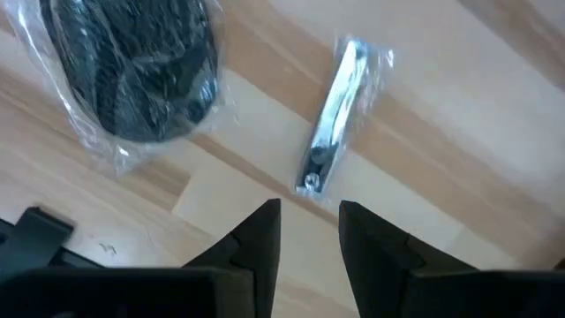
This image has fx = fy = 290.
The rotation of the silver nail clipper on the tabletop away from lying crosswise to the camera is 74°.
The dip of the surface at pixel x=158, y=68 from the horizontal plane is 6°.
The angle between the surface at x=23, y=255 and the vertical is 86°.
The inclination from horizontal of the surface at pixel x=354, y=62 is 18°.
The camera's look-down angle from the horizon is 73°.
